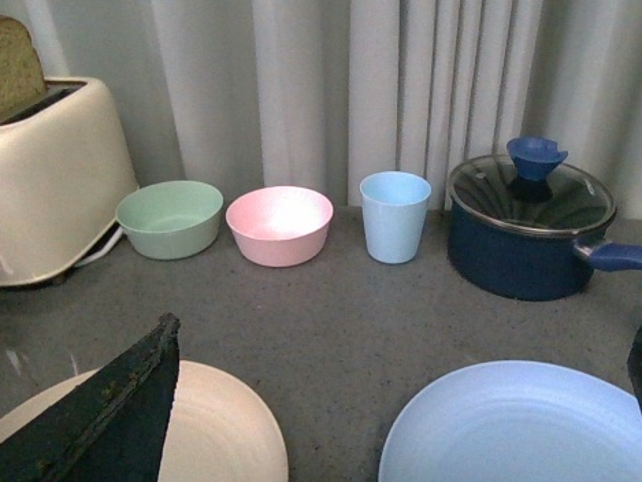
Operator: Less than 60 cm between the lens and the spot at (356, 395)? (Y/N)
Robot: Y
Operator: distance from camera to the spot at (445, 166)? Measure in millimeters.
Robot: 652 mm
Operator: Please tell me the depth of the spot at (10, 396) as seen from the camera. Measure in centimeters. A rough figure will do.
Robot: 46 cm
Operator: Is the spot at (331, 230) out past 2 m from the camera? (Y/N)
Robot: N
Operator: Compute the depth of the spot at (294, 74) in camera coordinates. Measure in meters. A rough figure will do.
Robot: 0.60 m
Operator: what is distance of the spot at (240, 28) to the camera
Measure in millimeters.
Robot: 617 mm
